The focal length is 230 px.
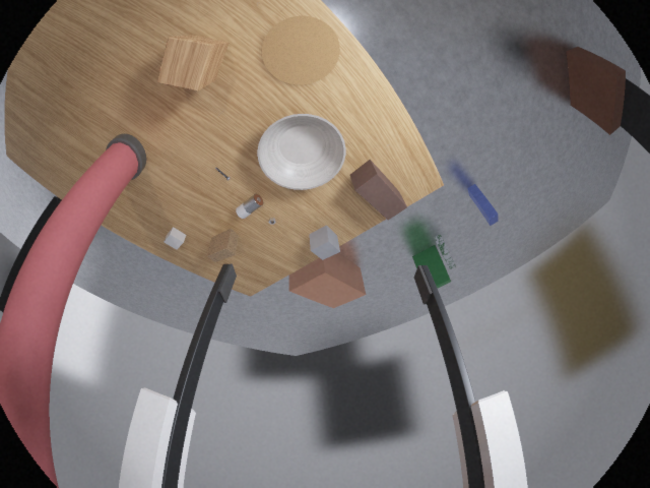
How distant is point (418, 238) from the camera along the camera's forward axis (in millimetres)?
2091

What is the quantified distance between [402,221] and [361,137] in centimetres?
165.7

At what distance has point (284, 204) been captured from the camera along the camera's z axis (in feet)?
1.401

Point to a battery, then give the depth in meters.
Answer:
(249, 205), 0.387 meters

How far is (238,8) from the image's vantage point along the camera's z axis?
0.153 meters

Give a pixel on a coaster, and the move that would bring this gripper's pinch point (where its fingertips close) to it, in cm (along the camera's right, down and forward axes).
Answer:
(301,50), offset (-3.1, -26.2, 10.1)

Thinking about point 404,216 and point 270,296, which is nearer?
point 404,216

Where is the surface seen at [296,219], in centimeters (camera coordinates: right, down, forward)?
(-6.0, -5.1, 46.1)

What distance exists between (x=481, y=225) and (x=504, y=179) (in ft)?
2.064

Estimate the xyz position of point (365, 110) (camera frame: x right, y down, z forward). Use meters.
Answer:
(0.060, -0.200, 0.294)

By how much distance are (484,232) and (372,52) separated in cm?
223.5

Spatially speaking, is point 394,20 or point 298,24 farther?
point 394,20

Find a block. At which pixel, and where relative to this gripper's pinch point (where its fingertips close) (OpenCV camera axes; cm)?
[191,61], offset (-14.3, -20.8, 4.2)

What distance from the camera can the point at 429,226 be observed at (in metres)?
1.959

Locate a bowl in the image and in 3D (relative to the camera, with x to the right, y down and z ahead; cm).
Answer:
(301, 151), at (-3.8, -14.7, 33.8)

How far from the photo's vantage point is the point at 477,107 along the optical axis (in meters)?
1.047

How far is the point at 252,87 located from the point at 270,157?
0.113m

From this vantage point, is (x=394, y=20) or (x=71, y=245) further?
(x=394, y=20)

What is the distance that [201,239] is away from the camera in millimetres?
474

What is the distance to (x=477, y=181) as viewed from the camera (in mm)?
1556

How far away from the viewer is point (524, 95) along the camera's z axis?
2.955 feet
